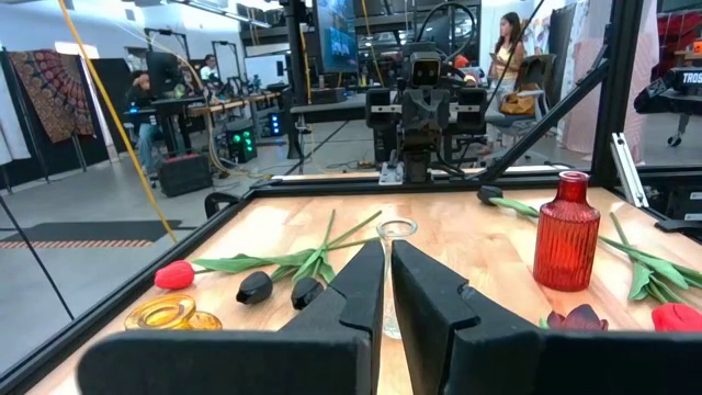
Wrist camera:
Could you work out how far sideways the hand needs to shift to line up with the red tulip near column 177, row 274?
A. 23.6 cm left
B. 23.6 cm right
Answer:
A. 23.6 cm left
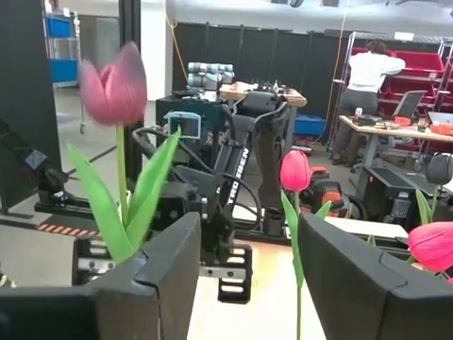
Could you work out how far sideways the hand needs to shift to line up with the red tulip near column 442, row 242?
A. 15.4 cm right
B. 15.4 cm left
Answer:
A. 15.4 cm right
